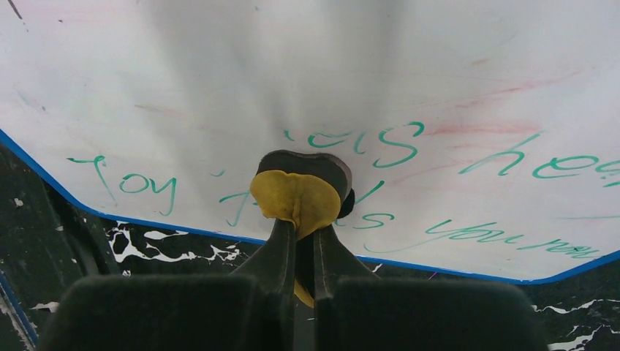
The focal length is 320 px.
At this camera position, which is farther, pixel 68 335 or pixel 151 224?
pixel 151 224

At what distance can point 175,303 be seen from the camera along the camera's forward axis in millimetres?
33

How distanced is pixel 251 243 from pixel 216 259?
0.028m

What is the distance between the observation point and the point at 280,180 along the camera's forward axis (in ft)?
0.371

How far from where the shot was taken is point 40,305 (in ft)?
0.801

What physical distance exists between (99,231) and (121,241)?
0.018 m

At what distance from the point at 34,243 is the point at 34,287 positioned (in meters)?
0.041

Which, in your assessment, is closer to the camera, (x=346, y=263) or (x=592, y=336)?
(x=346, y=263)

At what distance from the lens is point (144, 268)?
22.2cm

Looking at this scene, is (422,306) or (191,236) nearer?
(422,306)

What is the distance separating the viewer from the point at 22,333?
0.251 meters

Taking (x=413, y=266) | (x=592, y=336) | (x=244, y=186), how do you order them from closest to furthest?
(x=244, y=186) < (x=413, y=266) < (x=592, y=336)

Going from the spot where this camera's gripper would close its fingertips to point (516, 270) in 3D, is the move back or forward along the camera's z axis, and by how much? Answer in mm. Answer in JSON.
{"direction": "forward", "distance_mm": 49}

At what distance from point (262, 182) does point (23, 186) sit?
0.640ft

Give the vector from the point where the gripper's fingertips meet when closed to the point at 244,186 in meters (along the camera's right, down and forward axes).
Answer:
(-0.026, -0.014, 0.011)

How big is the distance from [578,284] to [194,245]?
25.6 centimetres

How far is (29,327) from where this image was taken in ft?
0.826

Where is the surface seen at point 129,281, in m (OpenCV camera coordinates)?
(-0.020, 0.011, 0.035)

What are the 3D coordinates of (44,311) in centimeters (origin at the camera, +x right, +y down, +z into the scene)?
(-20.9, 10.5, 24.7)

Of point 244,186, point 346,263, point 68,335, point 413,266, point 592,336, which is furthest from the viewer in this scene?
point 592,336

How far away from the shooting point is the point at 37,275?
23.3cm

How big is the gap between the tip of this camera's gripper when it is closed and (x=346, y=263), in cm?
6.5

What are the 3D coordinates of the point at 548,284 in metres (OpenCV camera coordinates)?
(0.158, 0.070, 0.208)

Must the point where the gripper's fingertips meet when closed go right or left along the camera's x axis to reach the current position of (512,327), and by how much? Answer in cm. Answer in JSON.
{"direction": "right", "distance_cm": 2.8}

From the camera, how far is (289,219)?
11.9 cm

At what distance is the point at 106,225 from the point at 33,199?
5.2 cm

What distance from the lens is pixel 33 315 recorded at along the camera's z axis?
0.814ft
